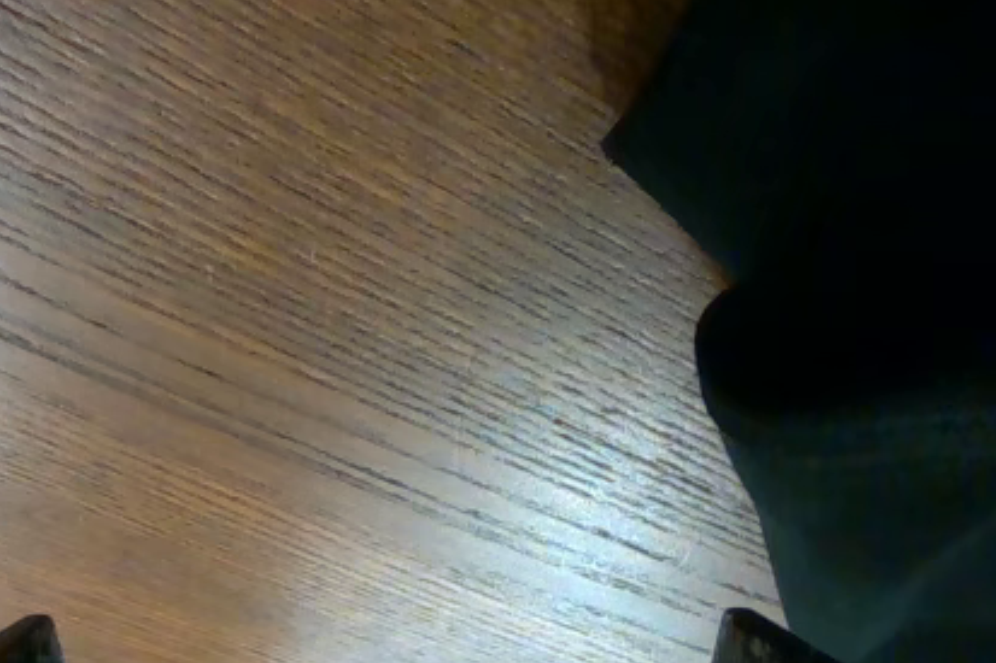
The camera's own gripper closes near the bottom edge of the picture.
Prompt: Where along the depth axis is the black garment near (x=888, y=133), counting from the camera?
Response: 9.2 cm

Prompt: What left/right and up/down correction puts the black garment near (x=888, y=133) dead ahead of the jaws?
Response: 5.9 cm to the right, 5.8 cm up

